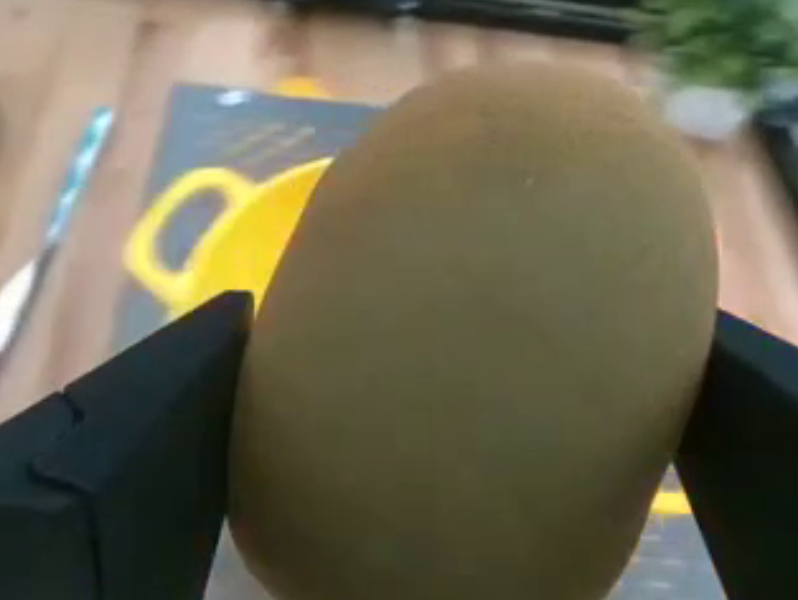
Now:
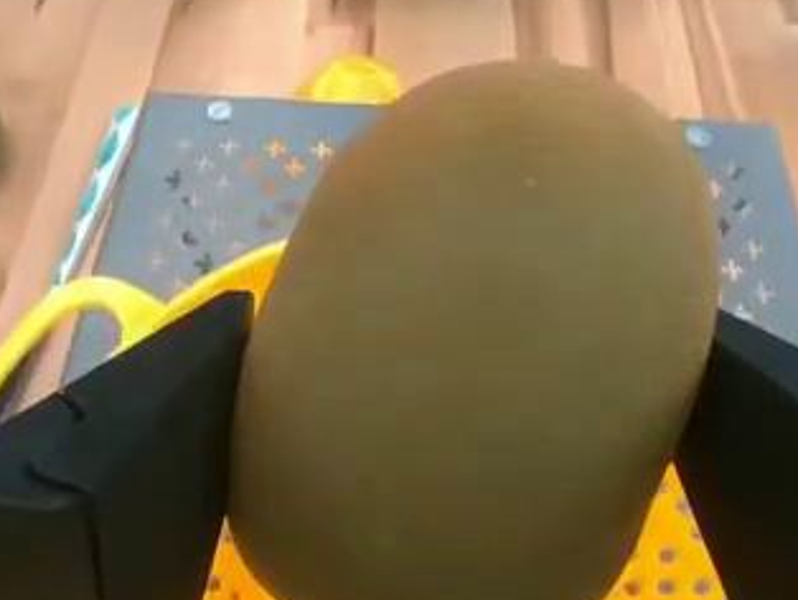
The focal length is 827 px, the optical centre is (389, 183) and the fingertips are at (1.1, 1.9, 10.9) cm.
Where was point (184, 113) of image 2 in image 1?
[195, 99]
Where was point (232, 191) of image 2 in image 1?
[235, 167]
